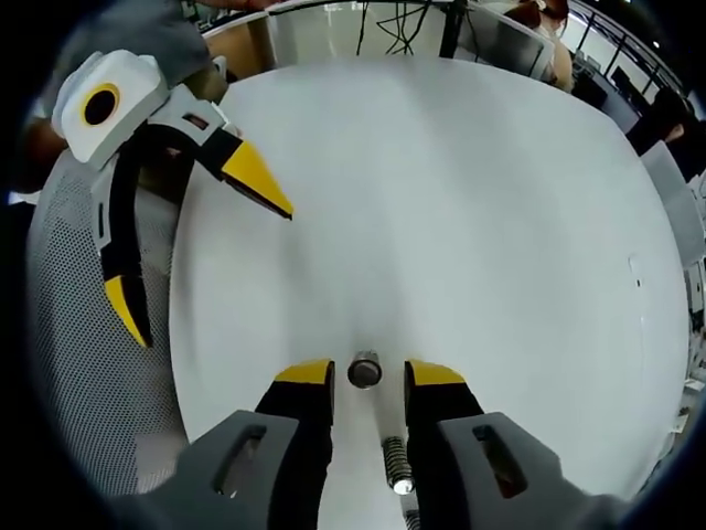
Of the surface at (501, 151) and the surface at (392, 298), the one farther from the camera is the surface at (501, 151).
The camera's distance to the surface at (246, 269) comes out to 17.3 cm.
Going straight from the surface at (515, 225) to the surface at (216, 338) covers 28.0 cm.
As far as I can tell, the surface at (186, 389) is 13.7 cm from the camera.
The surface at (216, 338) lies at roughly 15.4 cm from the camera.
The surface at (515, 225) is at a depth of 18.4 cm.
